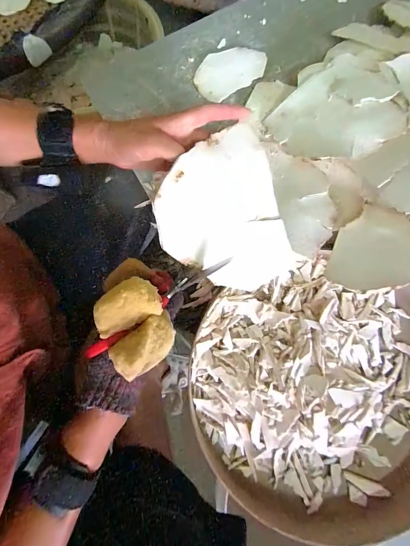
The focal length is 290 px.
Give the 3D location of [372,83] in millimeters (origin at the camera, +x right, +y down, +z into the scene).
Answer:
(216, -249, 347)

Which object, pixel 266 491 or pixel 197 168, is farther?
pixel 266 491

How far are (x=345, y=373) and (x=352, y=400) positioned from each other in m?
0.028

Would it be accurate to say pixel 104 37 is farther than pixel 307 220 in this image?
Yes

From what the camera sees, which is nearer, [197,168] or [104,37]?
[197,168]

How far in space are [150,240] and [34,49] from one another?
639 mm

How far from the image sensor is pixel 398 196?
34.9 centimetres

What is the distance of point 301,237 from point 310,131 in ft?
0.482

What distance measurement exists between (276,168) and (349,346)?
0.780ft

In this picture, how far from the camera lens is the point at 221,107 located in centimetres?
27.8

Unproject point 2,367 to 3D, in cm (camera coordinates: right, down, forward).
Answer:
(-16.2, 7.1, 23.7)

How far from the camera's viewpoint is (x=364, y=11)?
0.434 meters

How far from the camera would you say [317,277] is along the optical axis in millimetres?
389

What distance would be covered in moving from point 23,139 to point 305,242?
1.106ft

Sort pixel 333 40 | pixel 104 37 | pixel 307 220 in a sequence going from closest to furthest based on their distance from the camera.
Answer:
pixel 307 220, pixel 333 40, pixel 104 37

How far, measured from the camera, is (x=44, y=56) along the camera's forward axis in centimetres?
65.6

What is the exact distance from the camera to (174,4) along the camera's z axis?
75.7 centimetres

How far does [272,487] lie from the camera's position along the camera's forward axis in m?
0.390

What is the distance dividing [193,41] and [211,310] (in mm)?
417

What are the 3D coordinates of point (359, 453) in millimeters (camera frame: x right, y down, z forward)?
(179, 204, 400)

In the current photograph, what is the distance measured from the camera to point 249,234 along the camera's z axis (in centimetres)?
31.9

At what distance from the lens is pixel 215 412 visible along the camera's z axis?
1.261ft

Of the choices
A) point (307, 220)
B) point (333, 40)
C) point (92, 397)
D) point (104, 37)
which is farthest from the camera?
point (104, 37)
